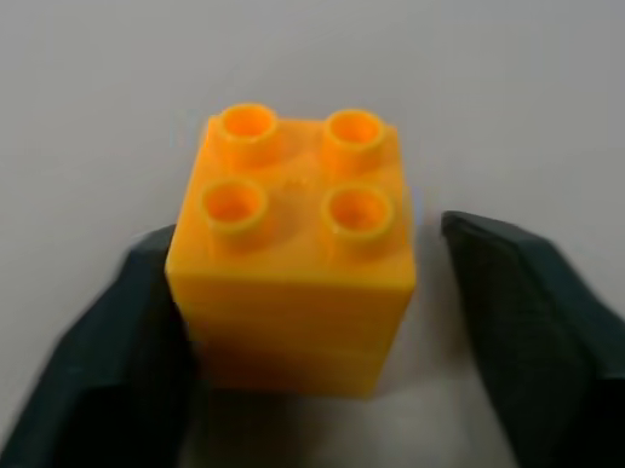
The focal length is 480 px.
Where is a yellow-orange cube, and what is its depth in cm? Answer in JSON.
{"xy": [290, 269], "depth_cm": 6.1}
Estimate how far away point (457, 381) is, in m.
0.086
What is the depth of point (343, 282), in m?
0.061
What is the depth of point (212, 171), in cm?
7.4
